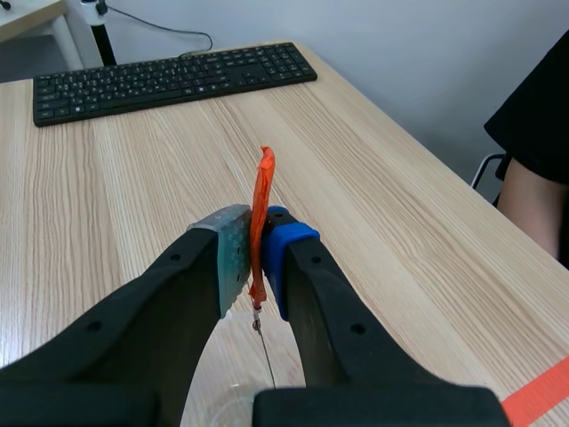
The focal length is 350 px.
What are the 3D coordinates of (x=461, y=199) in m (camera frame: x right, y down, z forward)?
(0.203, -0.014, 0.408)

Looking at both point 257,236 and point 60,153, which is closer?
point 257,236

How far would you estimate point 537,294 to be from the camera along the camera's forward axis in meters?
0.326

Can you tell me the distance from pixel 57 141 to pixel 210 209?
23.8 cm

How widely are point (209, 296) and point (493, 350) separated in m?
0.287

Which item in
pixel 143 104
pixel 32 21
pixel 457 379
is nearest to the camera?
pixel 457 379

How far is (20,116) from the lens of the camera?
0.474 m

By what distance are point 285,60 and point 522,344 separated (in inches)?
20.27

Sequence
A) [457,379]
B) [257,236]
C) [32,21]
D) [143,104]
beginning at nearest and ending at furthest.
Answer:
[257,236] → [457,379] → [143,104] → [32,21]

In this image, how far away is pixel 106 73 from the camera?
524 mm

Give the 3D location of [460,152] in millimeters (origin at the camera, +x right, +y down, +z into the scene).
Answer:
(379, -132, 771)

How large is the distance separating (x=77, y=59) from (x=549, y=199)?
100.7cm

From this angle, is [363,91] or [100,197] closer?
[100,197]

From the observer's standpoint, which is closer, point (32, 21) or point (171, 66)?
point (171, 66)

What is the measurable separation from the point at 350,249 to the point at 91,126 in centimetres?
38.1

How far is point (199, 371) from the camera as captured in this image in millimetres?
267

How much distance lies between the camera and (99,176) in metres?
0.404

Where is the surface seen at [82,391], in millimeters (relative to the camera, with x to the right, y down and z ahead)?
(-27, 24, 45)

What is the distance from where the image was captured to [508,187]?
20.05 inches

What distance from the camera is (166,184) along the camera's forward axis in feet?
1.315

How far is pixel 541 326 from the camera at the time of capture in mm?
305

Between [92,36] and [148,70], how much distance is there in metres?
0.401

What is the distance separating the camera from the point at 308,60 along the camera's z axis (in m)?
0.625
